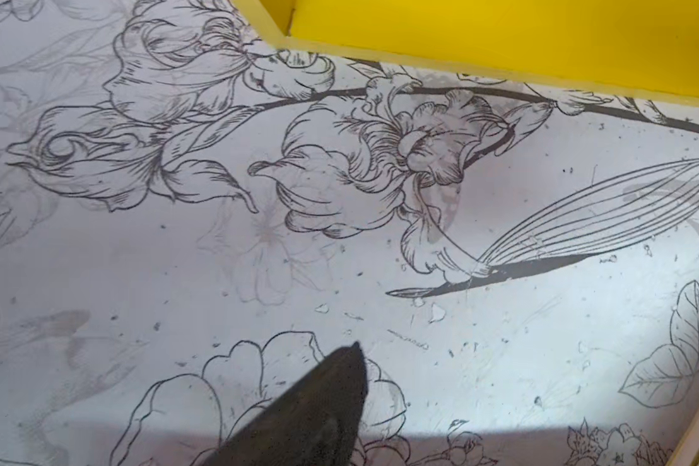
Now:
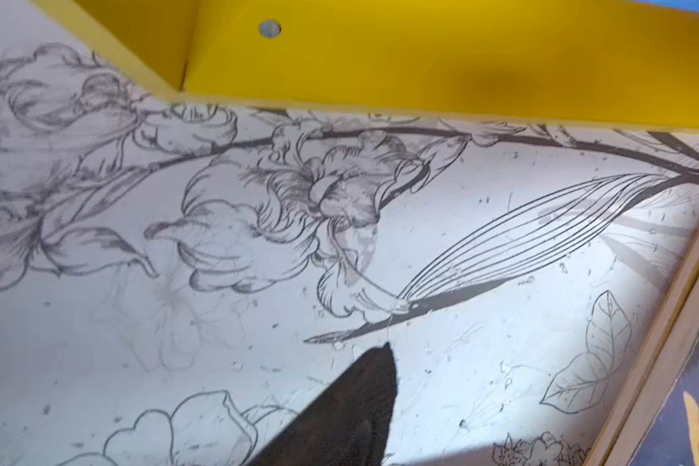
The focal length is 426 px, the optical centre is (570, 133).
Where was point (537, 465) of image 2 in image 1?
[613, 457]
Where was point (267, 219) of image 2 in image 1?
[358, 167]
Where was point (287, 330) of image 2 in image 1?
[371, 280]
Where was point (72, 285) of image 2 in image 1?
[184, 212]
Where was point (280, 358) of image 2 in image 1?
[363, 307]
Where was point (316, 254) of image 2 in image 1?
[401, 207]
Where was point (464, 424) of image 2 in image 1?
[538, 401]
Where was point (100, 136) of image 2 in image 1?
[215, 75]
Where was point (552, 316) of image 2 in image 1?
[634, 300]
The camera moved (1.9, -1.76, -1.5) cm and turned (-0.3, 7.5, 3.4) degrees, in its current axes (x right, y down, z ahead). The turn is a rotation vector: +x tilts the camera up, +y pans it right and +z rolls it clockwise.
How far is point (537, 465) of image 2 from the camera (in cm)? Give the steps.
Same point in image 1: (613, 457)
Lens distortion: small, but non-square pixels can throw off triangulation
Depth by eye ≈ 21.6 cm
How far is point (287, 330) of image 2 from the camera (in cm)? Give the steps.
Same point in image 1: (371, 280)
Lens distortion: small, but non-square pixels can throw off triangulation
Depth by eye ≈ 19.6 cm
